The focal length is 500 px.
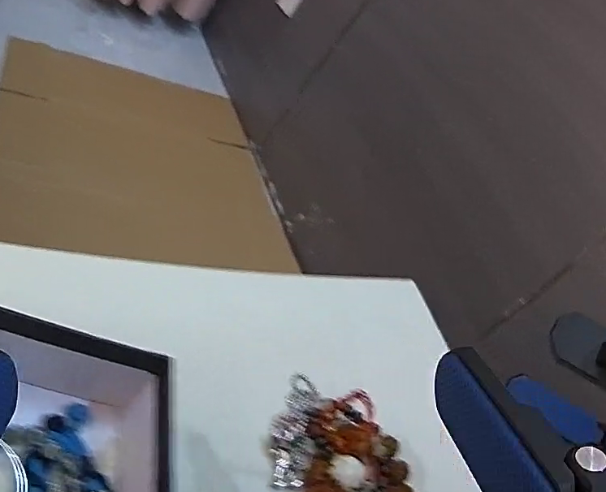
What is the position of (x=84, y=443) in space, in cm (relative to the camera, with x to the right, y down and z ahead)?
(-9.4, 9.0, 19.5)

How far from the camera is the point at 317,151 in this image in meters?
1.120

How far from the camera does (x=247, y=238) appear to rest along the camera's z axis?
1079 mm

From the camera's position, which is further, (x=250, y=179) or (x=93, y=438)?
(x=250, y=179)

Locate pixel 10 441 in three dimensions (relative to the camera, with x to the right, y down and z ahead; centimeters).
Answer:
(-12.0, 8.7, 17.5)

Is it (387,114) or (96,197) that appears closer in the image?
(96,197)

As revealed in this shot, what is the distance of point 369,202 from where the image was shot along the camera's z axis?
0.988 meters

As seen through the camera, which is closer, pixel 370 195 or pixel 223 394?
pixel 223 394

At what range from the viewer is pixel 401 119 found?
0.944 metres

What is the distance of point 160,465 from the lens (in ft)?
0.562

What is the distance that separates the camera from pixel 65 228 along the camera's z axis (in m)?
0.802

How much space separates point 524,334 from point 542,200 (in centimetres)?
20.5

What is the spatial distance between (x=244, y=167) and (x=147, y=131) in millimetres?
266

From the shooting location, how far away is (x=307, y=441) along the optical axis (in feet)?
0.905

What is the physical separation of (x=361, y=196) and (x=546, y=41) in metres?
0.475

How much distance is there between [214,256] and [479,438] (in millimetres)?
919

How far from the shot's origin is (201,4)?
1.500m
